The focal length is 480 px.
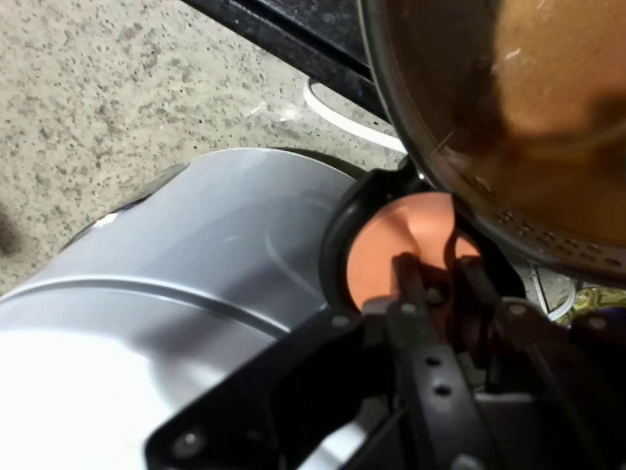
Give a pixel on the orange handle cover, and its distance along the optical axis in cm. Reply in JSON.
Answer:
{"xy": [376, 250], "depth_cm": 16.6}

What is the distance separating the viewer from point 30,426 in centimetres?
17.4

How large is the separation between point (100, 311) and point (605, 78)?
26.9cm

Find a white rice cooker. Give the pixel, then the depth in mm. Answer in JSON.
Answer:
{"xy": [200, 241], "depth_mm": 235}

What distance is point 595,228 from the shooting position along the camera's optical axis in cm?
18.7

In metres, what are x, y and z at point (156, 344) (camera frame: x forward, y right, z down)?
(0.174, -0.055, 0.039)

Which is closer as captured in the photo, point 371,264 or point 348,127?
point 371,264

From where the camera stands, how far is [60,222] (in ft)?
1.521

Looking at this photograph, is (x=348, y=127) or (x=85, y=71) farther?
(x=85, y=71)

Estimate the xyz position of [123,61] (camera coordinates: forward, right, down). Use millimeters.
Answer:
(372, -142, -131)

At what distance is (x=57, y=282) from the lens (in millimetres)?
202

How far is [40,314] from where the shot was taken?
0.187 metres

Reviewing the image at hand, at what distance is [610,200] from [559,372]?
134mm

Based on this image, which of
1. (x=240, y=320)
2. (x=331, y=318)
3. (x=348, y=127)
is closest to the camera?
(x=331, y=318)

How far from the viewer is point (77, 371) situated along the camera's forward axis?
17.4 centimetres

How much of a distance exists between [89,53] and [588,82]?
345mm

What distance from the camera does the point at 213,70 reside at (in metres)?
0.359

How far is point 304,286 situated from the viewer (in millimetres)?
224

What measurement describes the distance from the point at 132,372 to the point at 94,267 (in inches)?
2.39
